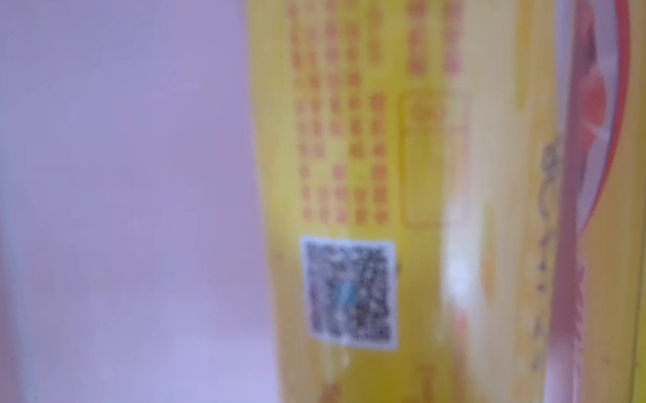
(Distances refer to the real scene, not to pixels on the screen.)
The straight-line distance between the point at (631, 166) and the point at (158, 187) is 13.8cm.
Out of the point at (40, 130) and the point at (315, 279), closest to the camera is the point at (315, 279).
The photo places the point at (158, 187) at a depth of 16.0cm.
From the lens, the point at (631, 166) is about 8.8cm away.
